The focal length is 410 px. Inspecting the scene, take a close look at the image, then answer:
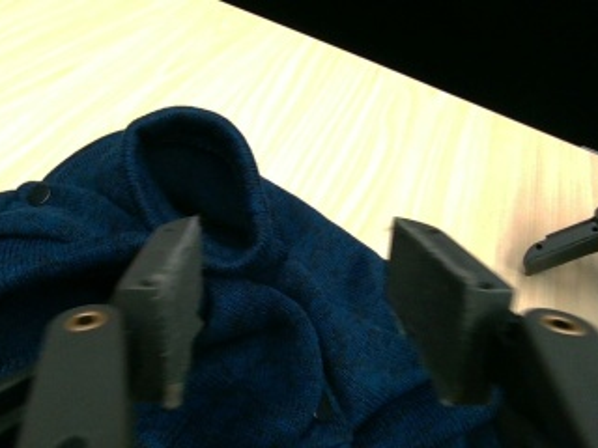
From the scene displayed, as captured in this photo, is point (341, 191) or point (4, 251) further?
point (341, 191)

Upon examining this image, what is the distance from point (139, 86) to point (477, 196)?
254 mm

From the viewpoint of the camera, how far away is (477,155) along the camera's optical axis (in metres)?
0.33

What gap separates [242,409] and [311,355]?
0.03 m

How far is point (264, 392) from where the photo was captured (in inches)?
6.10

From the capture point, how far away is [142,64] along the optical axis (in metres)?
0.30

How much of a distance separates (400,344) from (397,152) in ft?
0.53

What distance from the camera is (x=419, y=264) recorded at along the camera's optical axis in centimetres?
9.1

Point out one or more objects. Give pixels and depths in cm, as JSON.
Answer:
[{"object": "knit", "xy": [238, 308], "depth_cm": 15.9}]

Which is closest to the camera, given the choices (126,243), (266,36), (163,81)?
(126,243)

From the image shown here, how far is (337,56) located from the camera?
1.219 feet

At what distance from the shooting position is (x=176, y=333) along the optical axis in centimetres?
7.6

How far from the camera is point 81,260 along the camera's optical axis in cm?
13.7

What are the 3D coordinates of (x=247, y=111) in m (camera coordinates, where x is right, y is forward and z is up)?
(-0.038, 0.295, 0.083)

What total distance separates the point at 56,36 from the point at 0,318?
258mm

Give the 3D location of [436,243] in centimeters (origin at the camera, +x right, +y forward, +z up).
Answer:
(2.9, 9.0, -0.4)

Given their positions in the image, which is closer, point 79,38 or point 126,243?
point 126,243

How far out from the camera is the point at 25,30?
0.963ft
